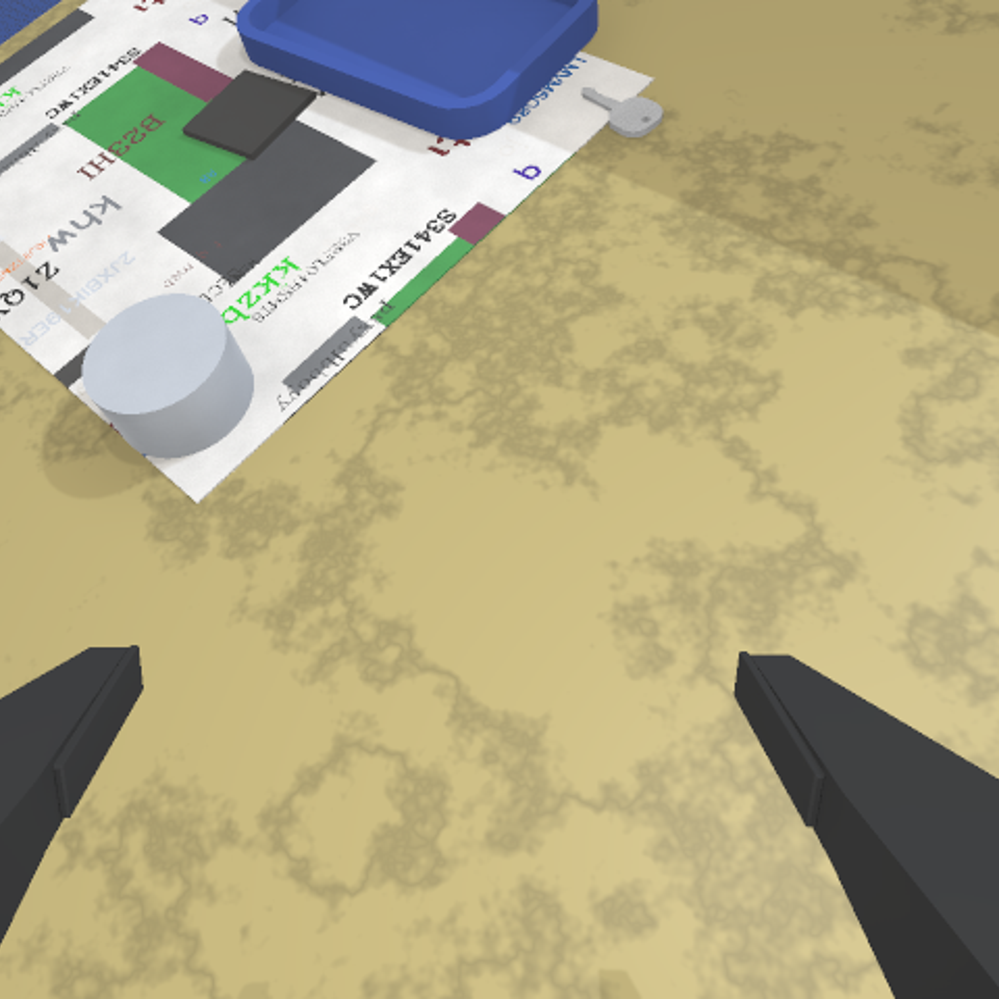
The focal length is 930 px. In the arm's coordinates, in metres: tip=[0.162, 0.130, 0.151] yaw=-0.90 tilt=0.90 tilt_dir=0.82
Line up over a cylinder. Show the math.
Cylinder: at (169, 375)
Where the gripper would land if lowered straight down: (544, 871)
Offset right in the picture ~ -0.137 m
Offset up in the picture ~ 0.185 m
Picture right, in the arm's axes = (cos(yaw), sin(yaw)) = (cos(-0.90), sin(-0.90)) = (0.622, -0.783)
Picture up, in the arm's axes = (-sin(yaw), cos(yaw)) = (0.783, 0.622)
Move = offset right * picture right + offset up * picture up = -0.137 * (0.622, -0.783) + 0.185 * (0.783, 0.622) = (0.060, 0.222) m
Goal = tip + move = (0.162, 0.130) + (0.060, 0.222) = (0.222, 0.352) m
Length of the move = sqrt(0.060**2 + 0.222**2) = 0.230 m
Already lined up (within 0.02 m)? 0.230 >= 0.02, so no
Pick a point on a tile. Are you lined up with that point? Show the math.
Tile: at (248, 113)
Where the gripper would land if lowered straight down: (544, 871)
Offset right in the picture ~ -0.136 m
Offset up in the picture ~ 0.385 m
Picture right, in the arm's axes = (cos(yaw), sin(yaw)) = (cos(-0.90), sin(-0.90)) = (0.622, -0.783)
Picture up, in the arm's axes = (-sin(yaw), cos(yaw)) = (0.783, 0.622)
Move = offset right * picture right + offset up * picture up = -0.136 * (0.622, -0.783) + 0.385 * (0.783, 0.622) = (0.217, 0.346) m
Goal = tip + move = (0.162, 0.130) + (0.217, 0.346) = (0.379, 0.476) m
Length of the move = sqrt(0.217**2 + 0.346**2) = 0.408 m
Lined up (within 0.02 m)? 0.408 >= 0.02, so no
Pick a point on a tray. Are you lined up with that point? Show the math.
Tray: at (421, 55)
Where the gripper would land if lowered straight down: (544, 871)
Offset right in the picture ~ -0.042 m
Offset up in the picture ~ 0.410 m
Picture right, in the arm's axes = (cos(yaw), sin(yaw)) = (cos(-0.90), sin(-0.90)) = (0.622, -0.783)
Picture up, in the arm's axes = (-sin(yaw), cos(yaw)) = (0.783, 0.622)
Move = offset right * picture right + offset up * picture up = -0.042 * (0.622, -0.783) + 0.410 * (0.783, 0.622) = (0.295, 0.288) m
Goal = tip + move = (0.162, 0.130) + (0.295, 0.288) = (0.457, 0.418) m
Length of the move = sqrt(0.295**2 + 0.288**2) = 0.412 m
Lined up (within 0.02 m)? 0.412 >= 0.02, so no
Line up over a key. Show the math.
Key: at (627, 113)
Where the gripper would land if lowered straight down: (544, 871)
Offset right in the picture ~ 0.058 m
Offset up in the picture ~ 0.336 m
Picture right, in the arm's axes = (cos(yaw), sin(yaw)) = (cos(-0.90), sin(-0.90)) = (0.622, -0.783)
Picture up, in the arm's axes = (-sin(yaw), cos(yaw)) = (0.783, 0.622)
Move = offset right * picture right + offset up * picture up = 0.058 * (0.622, -0.783) + 0.336 * (0.783, 0.622) = (0.299, 0.164) m
Goal = tip + move = (0.162, 0.130) + (0.299, 0.164) = (0.461, 0.294) m
Length of the move = sqrt(0.299**2 + 0.164**2) = 0.341 m
Already lined up (within 0.02 m)? 0.341 >= 0.02, so no
